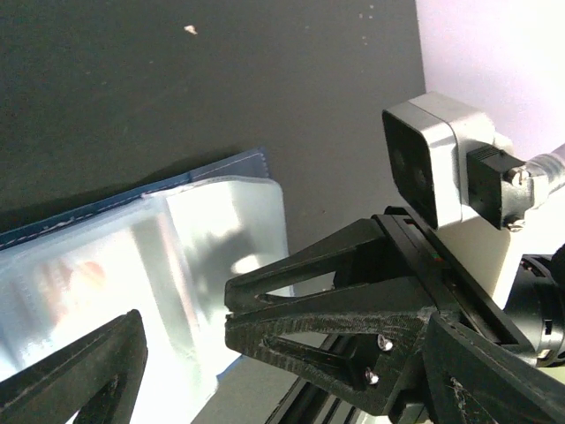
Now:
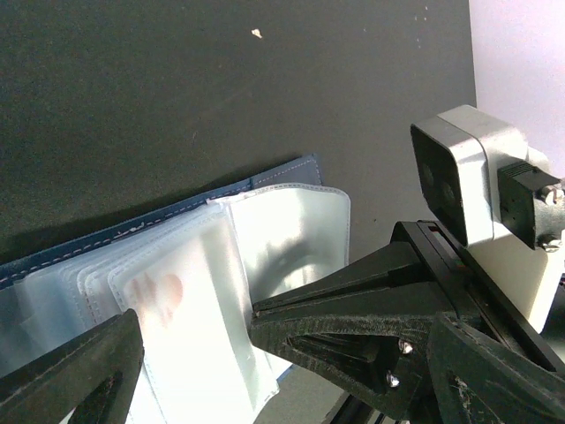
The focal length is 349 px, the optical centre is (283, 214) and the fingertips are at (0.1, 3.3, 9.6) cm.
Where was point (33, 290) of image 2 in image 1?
out of view
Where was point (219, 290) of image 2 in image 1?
[154, 279]
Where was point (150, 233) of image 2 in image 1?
[77, 226]
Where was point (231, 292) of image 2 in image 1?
[169, 282]
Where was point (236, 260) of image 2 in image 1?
[174, 251]
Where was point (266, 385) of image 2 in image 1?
[207, 382]
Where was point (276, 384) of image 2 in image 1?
[217, 381]
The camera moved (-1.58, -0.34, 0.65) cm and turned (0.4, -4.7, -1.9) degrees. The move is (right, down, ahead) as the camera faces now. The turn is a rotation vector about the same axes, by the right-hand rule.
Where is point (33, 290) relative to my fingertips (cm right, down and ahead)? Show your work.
Match in image 1: out of view, so can't triangulate
Depth by eye: about 9.0 cm
Right of the camera: about -6.6 cm
Down from the camera: about 2.0 cm
From the fingertips = (right, down, depth) - fingertips = (-6.6, 2.0, 9.0) - (0.1, 3.3, 9.6) = (-6.7, -1.3, -0.6) cm
Would the fingertips close on that exact spot? no
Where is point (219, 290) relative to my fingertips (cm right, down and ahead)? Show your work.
Match in image 1: (154, 279)
Lens distortion: small
Corrected for the turn = (154, 279) rotated by (-0.4, 4.7, 1.9) degrees = (183, 276)
Parallax in x = 183 - 219 = -36 px
Pixels from centre = 183 - 283 = -100 px
Depth = (focal length * move right - pixels from centre * move ahead) / parallax = (349 * (-1.58) - (-100) * 0.65) / (-36) = (-551.42 - (-65)) / (-36) = -486.42 / (-36) = 13.5 cm
Right of the camera = (x - centre x) * depth / focal length = (219 - 283) * 13.5 / 349 = -2.5 cm
Down from the camera = (y - centre y) * depth / focal length = (290 - 214) * 13.5 / 349 = 2.9 cm
From the fingertips = (right, down, depth) - fingertips = (-2.5, 2.9, 13.5) - (0.1, 3.3, 9.6) = (-2.6, -0.4, 3.9) cm
Would the fingertips close on that exact spot? no
